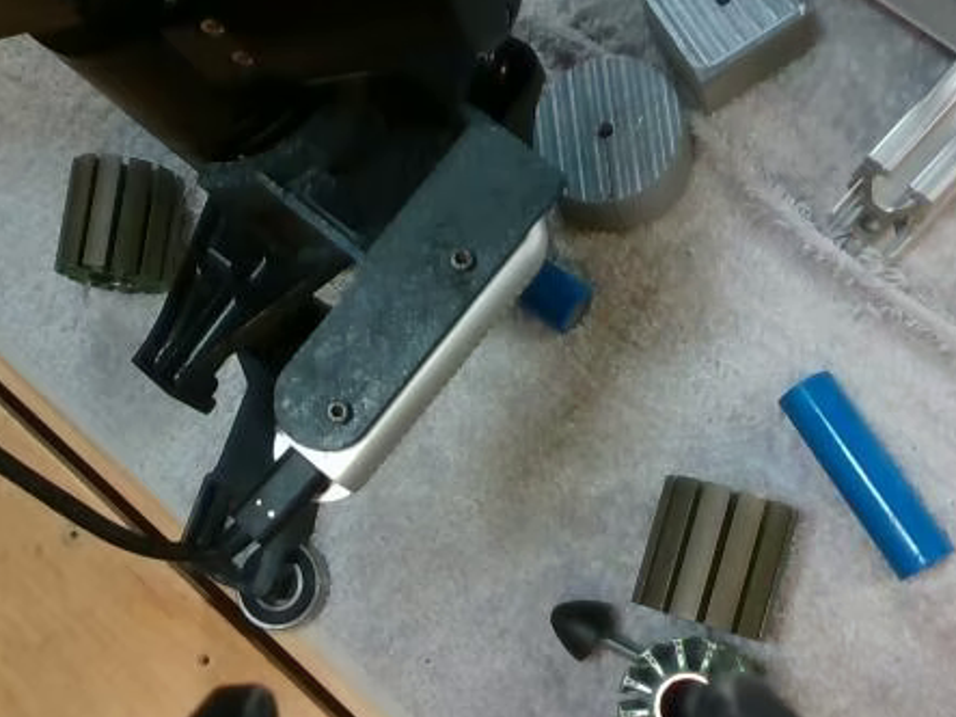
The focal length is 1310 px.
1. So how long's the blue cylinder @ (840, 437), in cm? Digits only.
6.4
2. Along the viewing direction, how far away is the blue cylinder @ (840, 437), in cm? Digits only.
39.5
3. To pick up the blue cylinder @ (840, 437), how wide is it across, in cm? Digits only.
1.7
